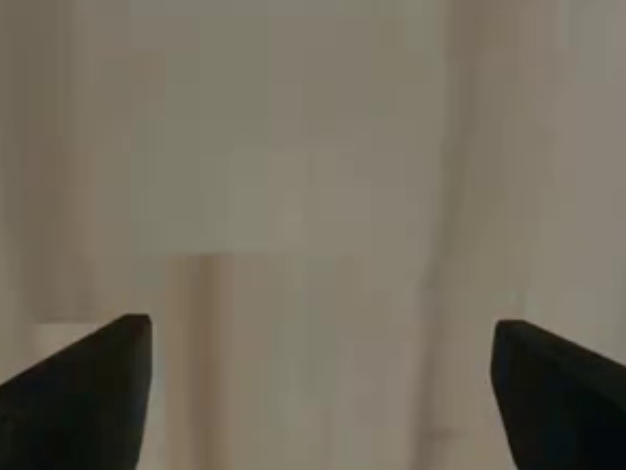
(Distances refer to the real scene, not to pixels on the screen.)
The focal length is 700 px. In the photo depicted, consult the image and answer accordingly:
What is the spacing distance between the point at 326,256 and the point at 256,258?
0.023 meters

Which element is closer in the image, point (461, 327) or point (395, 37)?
point (395, 37)

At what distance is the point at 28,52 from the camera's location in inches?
7.61

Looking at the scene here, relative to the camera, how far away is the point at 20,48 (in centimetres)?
19.3

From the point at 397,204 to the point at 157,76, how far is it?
0.272ft

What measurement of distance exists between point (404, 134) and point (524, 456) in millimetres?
130

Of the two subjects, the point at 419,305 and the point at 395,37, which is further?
the point at 419,305

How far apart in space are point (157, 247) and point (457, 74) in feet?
0.347

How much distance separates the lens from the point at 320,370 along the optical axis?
240 millimetres

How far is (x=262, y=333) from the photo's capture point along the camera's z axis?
0.765 feet

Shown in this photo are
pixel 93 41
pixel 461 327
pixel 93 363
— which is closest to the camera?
pixel 93 363

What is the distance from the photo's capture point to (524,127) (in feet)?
0.704

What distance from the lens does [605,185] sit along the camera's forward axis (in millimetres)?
224

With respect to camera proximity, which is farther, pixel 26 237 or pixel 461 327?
pixel 461 327

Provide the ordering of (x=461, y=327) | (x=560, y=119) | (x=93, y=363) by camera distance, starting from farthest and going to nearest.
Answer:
(x=461, y=327)
(x=560, y=119)
(x=93, y=363)

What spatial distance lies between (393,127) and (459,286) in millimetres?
59

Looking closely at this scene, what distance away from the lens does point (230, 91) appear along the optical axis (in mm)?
203

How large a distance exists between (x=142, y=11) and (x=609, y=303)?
178 mm

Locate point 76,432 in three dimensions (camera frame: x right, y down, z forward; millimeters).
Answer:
(-25, 21, 73)

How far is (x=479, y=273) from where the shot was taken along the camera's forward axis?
232mm

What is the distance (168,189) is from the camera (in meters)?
0.212

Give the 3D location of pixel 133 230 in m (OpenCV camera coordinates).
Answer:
(-0.057, -0.001, 0.216)

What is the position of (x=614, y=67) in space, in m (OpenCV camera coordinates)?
(0.089, -0.050, 0.210)
